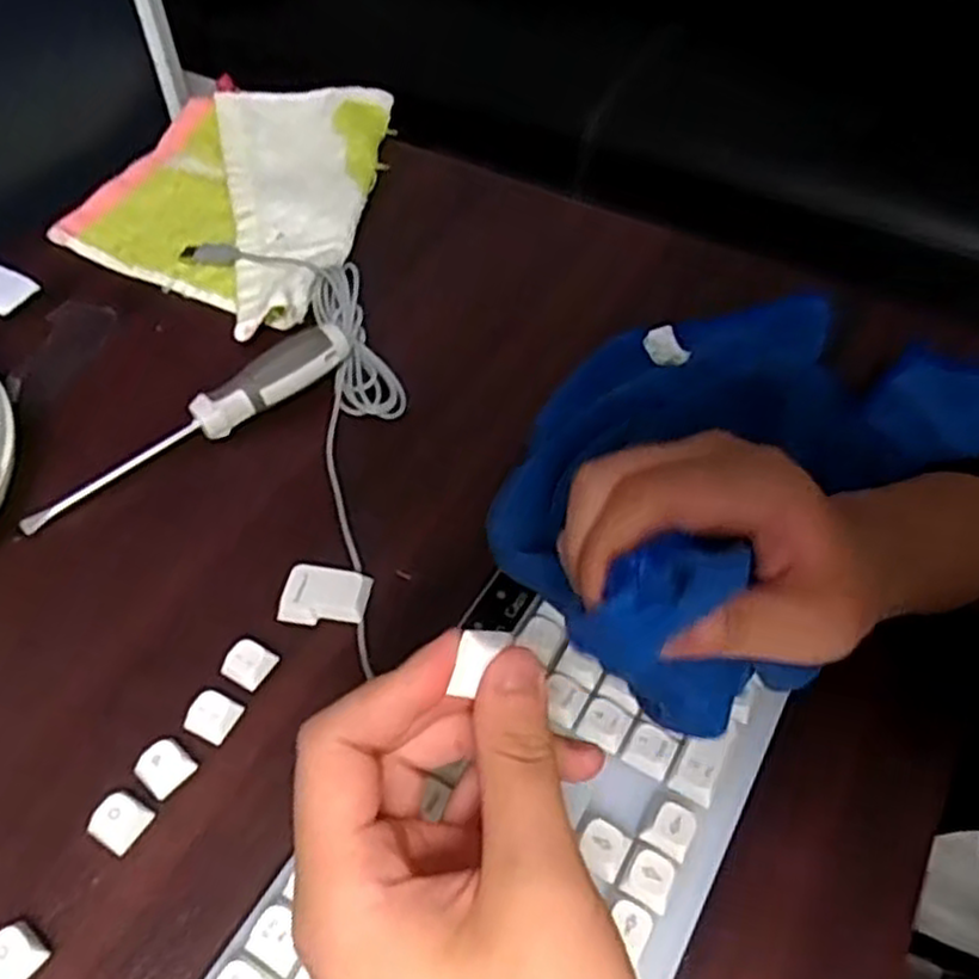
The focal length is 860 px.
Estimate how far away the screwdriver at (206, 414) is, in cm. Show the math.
Edge pixels: (19, 531), (343, 333)
Actual size across the view ≈ 18.8 cm
Size in pixels = sqrt((343 - 19)^2 + (531 - 333)^2) = 380 px
Distance = focal length * actual size / size in pixels = 860 * 18.8 / 380 = 42.5 cm
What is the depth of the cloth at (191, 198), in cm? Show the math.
Edge pixels: (373, 88), (238, 341)
Actual size across the view ≈ 18.6 cm
Size in pixels = sqrt((373 - 238)^2 + (341 - 88)^2) = 287 px
Distance = focal length * actual size / size in pixels = 860 * 18.6 / 287 = 55.7 cm
